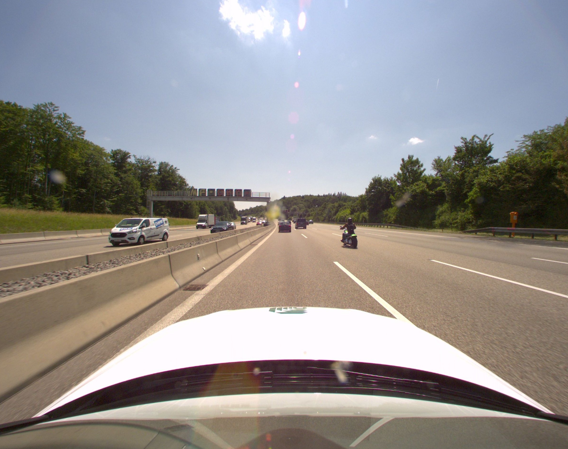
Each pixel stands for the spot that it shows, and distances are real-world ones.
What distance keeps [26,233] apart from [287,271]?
32519 millimetres

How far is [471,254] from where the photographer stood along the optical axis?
953cm

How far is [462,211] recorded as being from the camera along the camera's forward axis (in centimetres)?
3035

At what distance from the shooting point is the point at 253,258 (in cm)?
956

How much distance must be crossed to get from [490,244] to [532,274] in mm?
8649

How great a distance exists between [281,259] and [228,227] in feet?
64.3

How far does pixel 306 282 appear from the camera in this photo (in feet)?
19.5

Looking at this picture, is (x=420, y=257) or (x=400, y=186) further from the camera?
(x=400, y=186)

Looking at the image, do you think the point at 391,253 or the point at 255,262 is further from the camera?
the point at 391,253

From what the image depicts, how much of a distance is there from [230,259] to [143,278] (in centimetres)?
532

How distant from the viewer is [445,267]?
23.2 feet

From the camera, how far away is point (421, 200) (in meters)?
39.4

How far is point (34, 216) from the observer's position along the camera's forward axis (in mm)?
28526

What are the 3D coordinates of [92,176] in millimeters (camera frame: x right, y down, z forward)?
(-59700, -14781, 71851)

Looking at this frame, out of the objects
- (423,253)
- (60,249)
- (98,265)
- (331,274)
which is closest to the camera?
(98,265)

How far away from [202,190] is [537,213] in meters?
49.2

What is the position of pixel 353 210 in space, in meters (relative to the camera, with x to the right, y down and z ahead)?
(23.36, -4.56, 77.48)

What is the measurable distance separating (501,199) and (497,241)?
15.3 meters

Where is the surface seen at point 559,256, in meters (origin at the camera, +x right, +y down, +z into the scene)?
(10.19, 1.17, 8.54)

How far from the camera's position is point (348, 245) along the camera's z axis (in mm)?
13440

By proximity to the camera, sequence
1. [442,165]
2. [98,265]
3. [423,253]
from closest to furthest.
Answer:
[98,265], [423,253], [442,165]

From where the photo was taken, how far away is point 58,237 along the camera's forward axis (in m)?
24.3

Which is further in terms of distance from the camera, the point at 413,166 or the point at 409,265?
the point at 413,166
